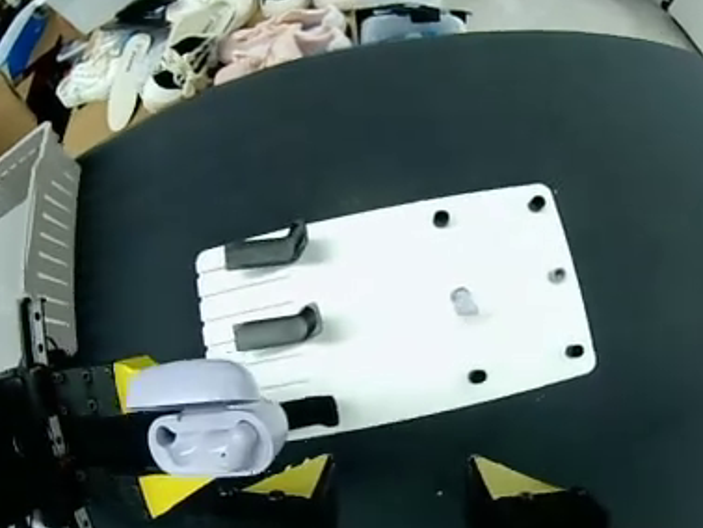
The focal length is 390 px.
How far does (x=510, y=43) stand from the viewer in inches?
13.81

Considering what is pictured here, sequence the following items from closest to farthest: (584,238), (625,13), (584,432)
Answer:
1. (584,432)
2. (584,238)
3. (625,13)

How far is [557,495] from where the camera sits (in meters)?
0.074

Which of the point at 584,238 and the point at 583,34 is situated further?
the point at 583,34

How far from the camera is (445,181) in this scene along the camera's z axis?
31.5 centimetres

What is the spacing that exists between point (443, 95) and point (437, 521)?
0.368m

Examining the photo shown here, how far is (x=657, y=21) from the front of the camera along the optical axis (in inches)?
50.00

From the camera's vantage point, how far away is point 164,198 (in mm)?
345

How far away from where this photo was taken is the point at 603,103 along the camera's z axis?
323 mm

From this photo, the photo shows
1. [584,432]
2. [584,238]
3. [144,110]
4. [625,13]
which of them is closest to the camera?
[584,432]

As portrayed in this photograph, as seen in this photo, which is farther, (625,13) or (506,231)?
(625,13)

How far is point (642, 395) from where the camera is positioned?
24.9 centimetres

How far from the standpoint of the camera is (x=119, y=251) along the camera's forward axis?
0.338 meters

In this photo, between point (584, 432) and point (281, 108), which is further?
point (281, 108)

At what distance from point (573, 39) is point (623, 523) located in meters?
0.509

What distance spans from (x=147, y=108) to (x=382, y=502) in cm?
75.9

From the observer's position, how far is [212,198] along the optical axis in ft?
1.106

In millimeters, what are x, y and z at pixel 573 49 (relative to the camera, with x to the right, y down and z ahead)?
(237, -255, 345)

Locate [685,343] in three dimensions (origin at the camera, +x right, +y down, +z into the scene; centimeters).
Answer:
(29.9, 6.3, 25.4)

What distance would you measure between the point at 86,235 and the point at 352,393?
12.73 inches

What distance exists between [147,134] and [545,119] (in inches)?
15.89

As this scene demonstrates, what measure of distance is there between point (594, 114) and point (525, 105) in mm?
76

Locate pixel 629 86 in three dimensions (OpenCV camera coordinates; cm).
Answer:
(29.8, -21.4, 32.7)
